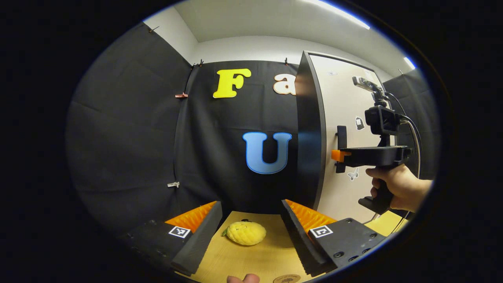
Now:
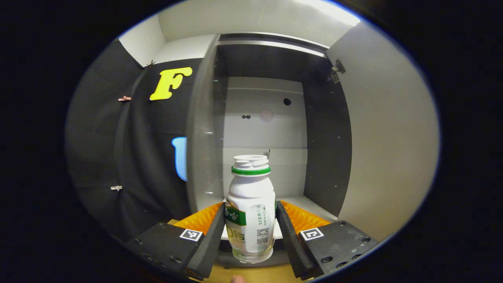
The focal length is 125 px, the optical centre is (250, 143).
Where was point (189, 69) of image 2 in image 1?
[248, 70]
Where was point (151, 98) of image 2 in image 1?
[214, 96]
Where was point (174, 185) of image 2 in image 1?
[246, 177]
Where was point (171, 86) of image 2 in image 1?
[234, 86]
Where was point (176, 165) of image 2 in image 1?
[247, 158]
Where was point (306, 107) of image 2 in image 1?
hidden
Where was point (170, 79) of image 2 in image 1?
[231, 79]
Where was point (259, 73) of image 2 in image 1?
hidden
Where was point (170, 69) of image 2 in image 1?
[227, 69]
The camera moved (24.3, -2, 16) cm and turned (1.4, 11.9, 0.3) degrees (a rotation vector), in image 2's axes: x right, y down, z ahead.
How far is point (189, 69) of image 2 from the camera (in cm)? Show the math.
In image 1: (248, 70)
Lens distortion: too large to triangulate
Estimated depth ~ 70.0 cm
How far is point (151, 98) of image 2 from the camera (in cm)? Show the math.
In image 1: (214, 96)
Lens distortion: too large to triangulate
Estimated depth ~ 61.9 cm
